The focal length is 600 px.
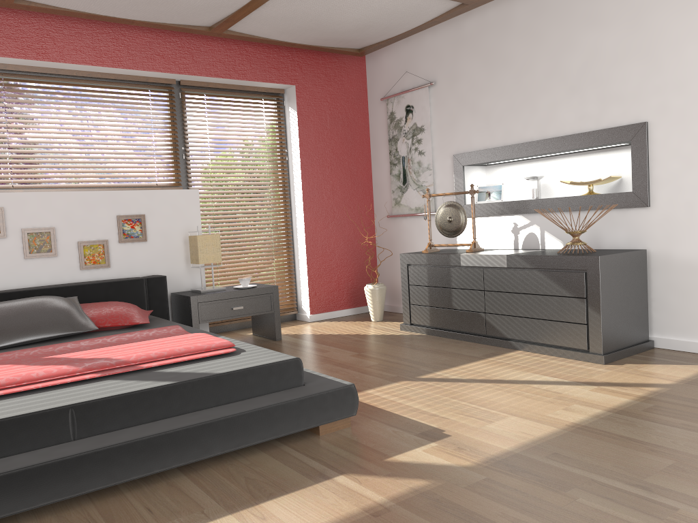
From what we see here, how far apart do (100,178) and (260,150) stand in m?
1.40

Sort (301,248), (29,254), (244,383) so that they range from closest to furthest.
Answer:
1. (244,383)
2. (29,254)
3. (301,248)

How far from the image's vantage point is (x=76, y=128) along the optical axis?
14.6ft

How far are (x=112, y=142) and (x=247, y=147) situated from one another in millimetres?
1130

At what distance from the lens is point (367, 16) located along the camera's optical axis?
4286mm

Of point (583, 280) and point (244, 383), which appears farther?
point (583, 280)

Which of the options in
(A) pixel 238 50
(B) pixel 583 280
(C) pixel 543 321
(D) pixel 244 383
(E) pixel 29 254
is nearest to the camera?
(D) pixel 244 383

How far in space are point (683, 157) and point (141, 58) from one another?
3.75m

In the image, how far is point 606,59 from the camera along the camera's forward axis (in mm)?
3806

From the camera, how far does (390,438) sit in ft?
7.97

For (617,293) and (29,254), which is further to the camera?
(29,254)

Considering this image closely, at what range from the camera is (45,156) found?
4328 millimetres

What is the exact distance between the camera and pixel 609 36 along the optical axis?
377cm

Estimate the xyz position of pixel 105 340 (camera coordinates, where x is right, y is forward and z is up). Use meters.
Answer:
(-1.24, 3.09, -0.40)

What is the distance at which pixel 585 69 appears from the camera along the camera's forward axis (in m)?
3.92

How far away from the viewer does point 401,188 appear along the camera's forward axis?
215 inches

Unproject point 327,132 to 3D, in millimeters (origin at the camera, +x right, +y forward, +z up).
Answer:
(-196, 5517, 1179)

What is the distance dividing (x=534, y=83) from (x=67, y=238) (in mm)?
3425

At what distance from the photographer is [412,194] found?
17.6ft

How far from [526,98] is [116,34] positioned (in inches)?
119

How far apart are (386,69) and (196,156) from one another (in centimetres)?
190

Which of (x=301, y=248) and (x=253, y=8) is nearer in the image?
(x=253, y=8)

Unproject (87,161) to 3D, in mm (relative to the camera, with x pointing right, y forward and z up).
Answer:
(-1944, 4495, 743)
